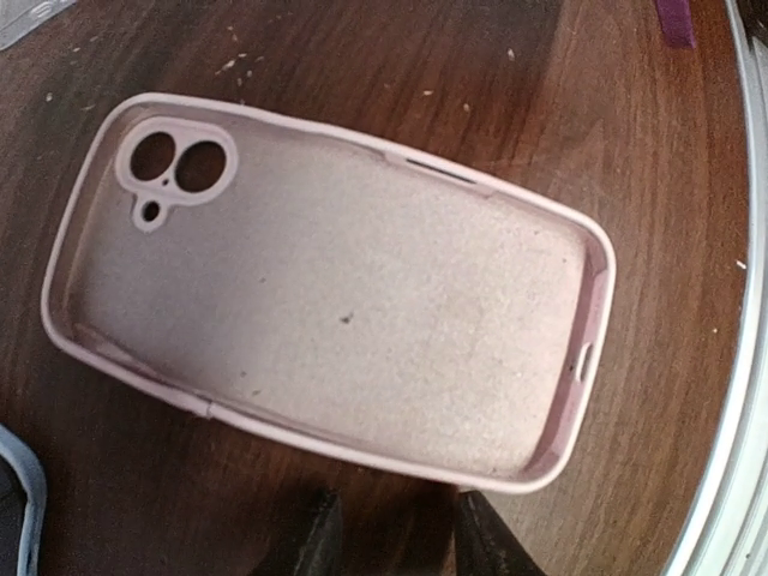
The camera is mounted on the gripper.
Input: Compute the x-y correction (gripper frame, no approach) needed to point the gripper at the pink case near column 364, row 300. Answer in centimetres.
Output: 0.9 centimetres left / 4.5 centimetres up.
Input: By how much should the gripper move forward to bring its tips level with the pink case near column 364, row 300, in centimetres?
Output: 2.8 centimetres forward.
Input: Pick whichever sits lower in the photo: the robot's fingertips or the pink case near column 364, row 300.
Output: The robot's fingertips.
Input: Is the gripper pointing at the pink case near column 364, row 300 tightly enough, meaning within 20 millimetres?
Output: No.
